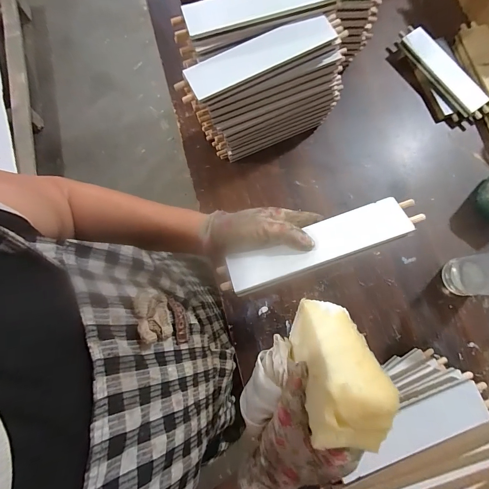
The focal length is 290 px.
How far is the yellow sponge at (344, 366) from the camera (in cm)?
22.2
